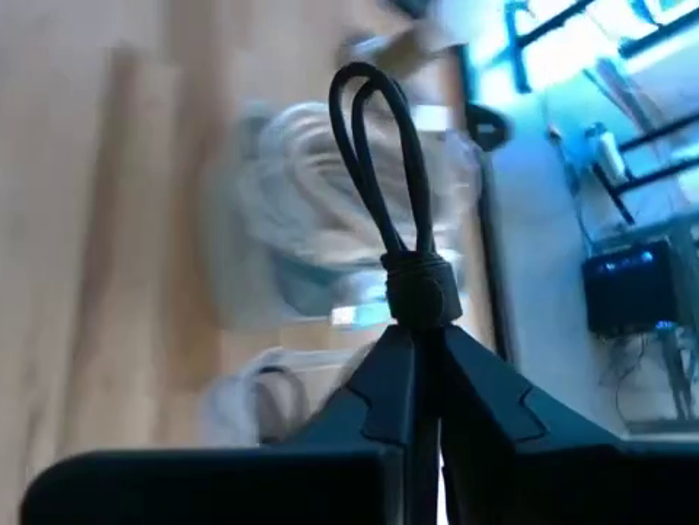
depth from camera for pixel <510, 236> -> roughly 242.4 cm
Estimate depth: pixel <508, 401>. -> roughly 6.7 cm
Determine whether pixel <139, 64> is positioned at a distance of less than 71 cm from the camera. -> yes
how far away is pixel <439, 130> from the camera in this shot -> roughly 50.9 cm
